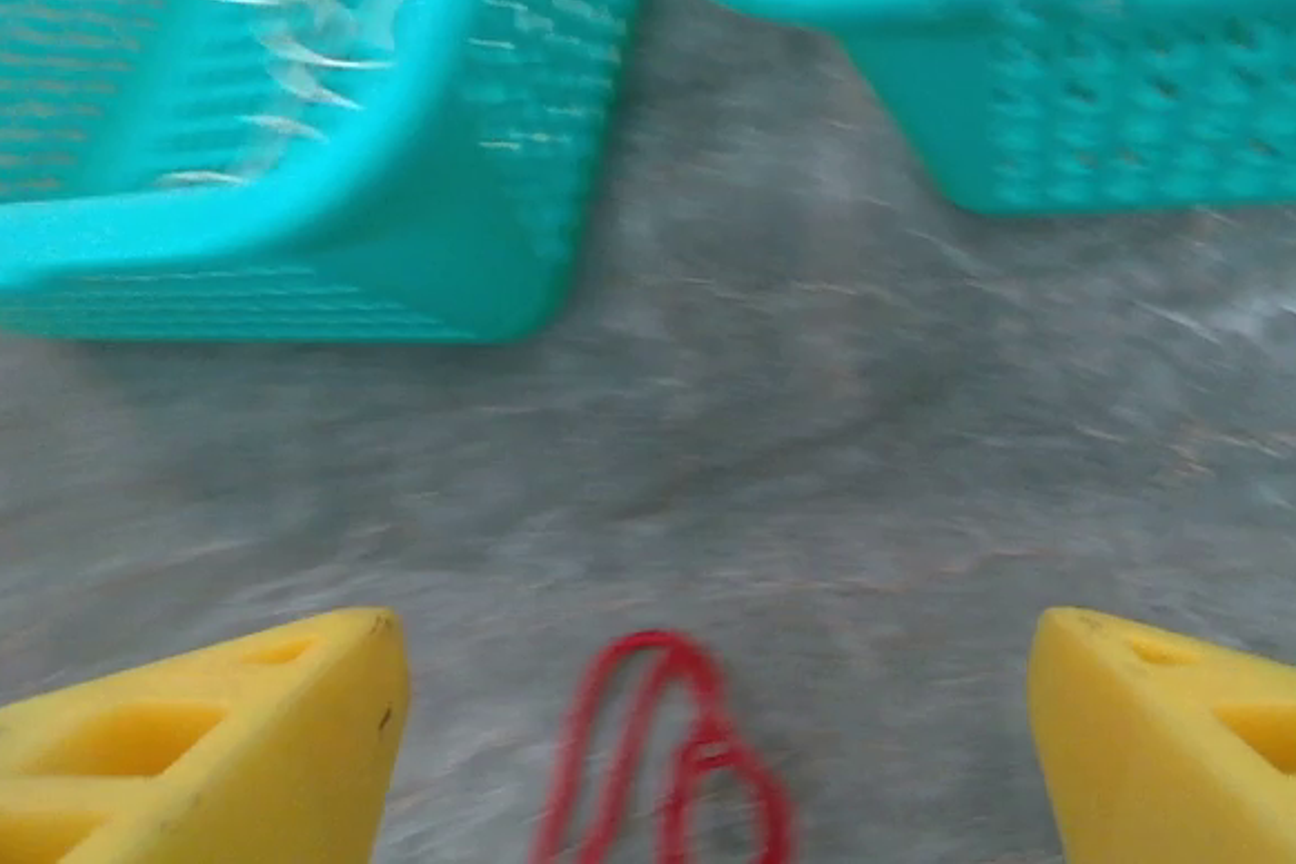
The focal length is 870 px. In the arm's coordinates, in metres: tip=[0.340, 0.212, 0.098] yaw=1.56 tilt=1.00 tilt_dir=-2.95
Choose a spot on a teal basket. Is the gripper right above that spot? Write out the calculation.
Teal basket: pixel (1114, 1)
Where the gripper would land: (853, 718)
Gap right in the picture ≈ 0.052 m
Gap up in the picture ≈ 0.064 m
Picture right, in the arm's axes = (cos(yaw), sin(yaw)) = (cos(1.56), sin(1.56)) = (0.011, 1.000)
Picture up, in the arm's axes = (-sin(yaw), cos(yaw)) = (-1.000, 0.011)
Move = gap right × picture right + gap up × picture up = 0.052 × (0.011, 1.000) + 0.064 × (-1.000, 0.011) = (-0.063, 0.053) m
Target = tip + move = (0.340, 0.212) + (-0.063, 0.053) = (0.277, 0.265) m
Distance to move = √((-0.063)² + 0.053²) = 0.082 m
Lined up (within 0.02 m)? 0.082 ≥ 0.02, so no
